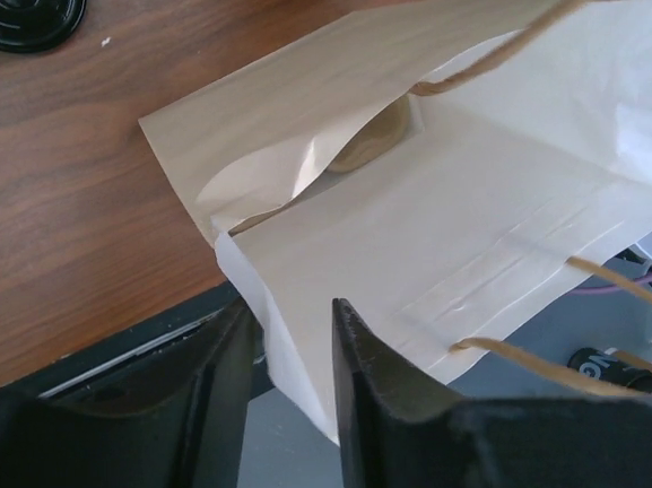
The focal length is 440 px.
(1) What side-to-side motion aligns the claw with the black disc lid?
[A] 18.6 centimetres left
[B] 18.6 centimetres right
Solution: [A]
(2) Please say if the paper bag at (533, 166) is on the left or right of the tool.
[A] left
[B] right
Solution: [B]
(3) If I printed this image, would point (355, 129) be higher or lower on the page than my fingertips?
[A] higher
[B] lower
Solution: [A]
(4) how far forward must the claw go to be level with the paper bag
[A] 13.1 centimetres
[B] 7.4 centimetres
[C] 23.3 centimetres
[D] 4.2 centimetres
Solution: [A]
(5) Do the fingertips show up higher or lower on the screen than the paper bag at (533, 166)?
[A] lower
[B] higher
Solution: [A]
